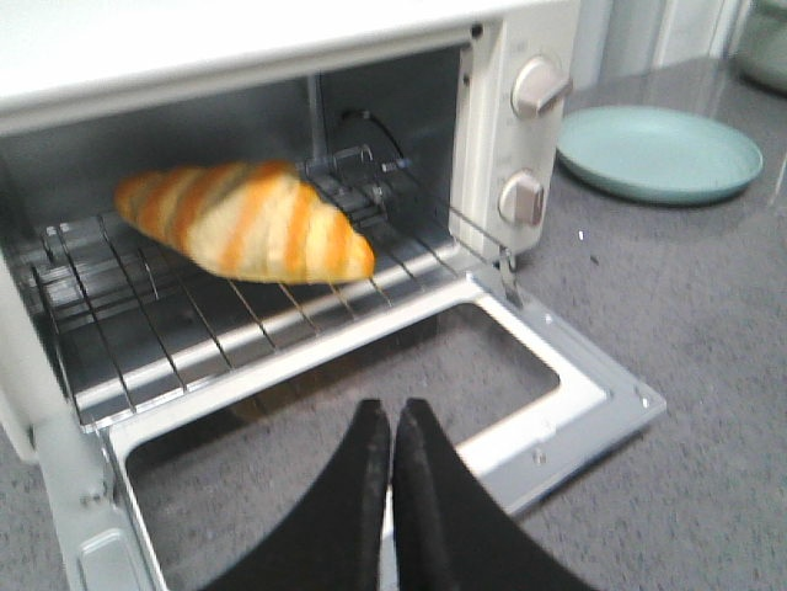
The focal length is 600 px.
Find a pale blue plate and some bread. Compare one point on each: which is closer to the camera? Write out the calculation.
Pale blue plate: pixel (646, 154), depth: about 64.1 cm
Bread: pixel (250, 222), depth: about 32.5 cm
Compare the depths: 32.5 < 64.1
Closer: bread
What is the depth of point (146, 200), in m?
0.361
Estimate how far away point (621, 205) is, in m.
0.568
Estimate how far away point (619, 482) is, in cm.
32.7
